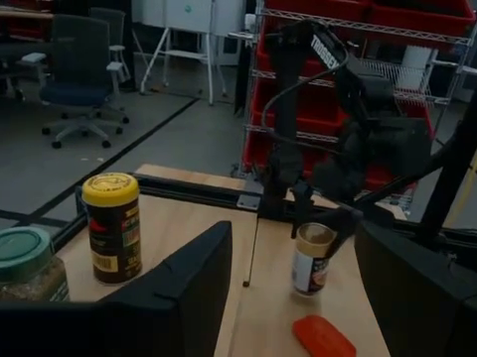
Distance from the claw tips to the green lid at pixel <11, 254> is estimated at 20.2 cm.
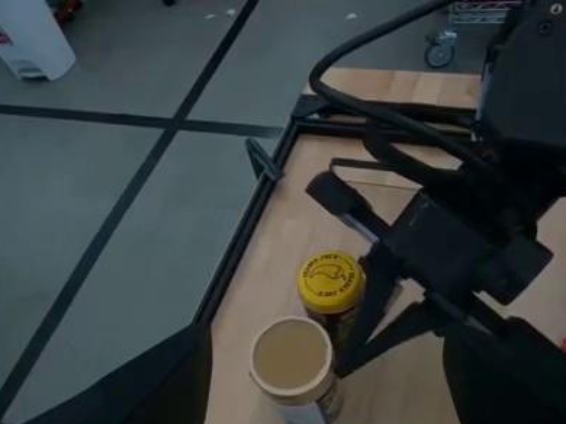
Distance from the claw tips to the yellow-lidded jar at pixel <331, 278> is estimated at 23.9 cm.
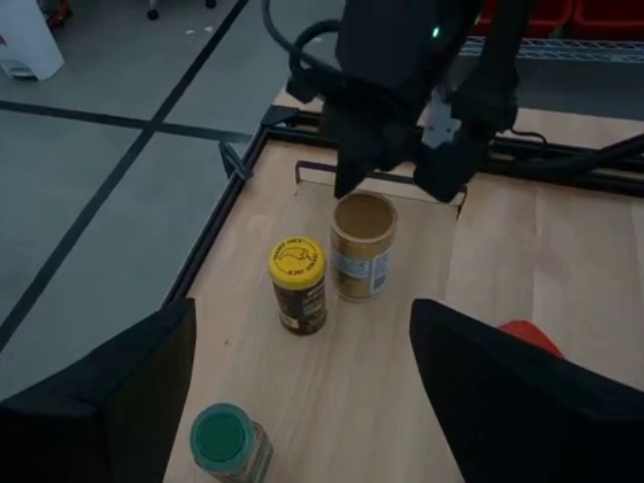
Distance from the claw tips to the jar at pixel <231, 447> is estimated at 22.0 cm.
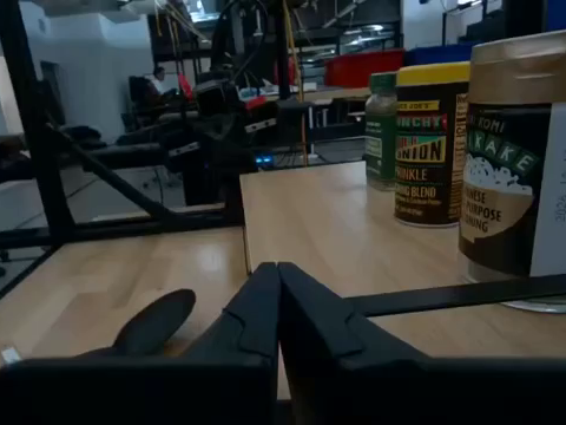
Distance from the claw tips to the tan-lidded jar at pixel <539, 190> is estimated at 13.9 cm.
